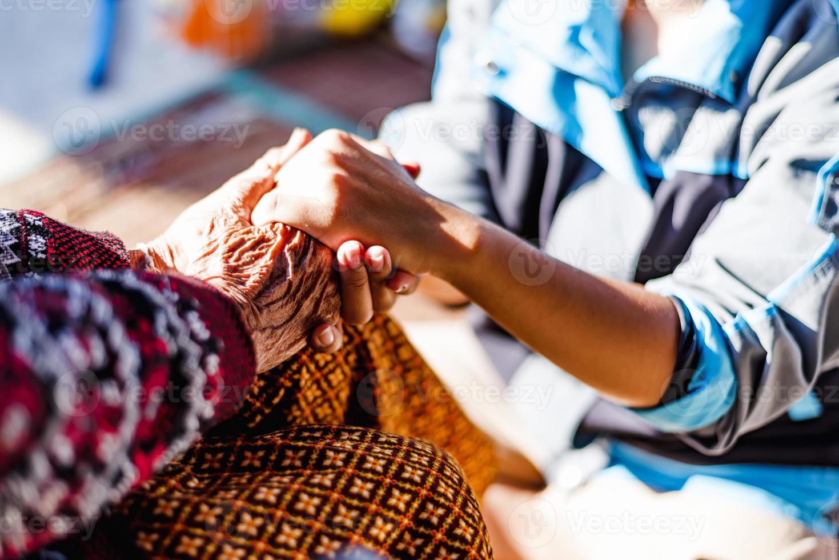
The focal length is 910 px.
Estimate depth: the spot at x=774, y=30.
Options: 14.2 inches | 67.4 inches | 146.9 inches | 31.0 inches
31.0 inches
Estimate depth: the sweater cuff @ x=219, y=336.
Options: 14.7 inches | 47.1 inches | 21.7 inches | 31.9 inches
21.7 inches
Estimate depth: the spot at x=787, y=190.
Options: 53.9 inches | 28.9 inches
28.9 inches
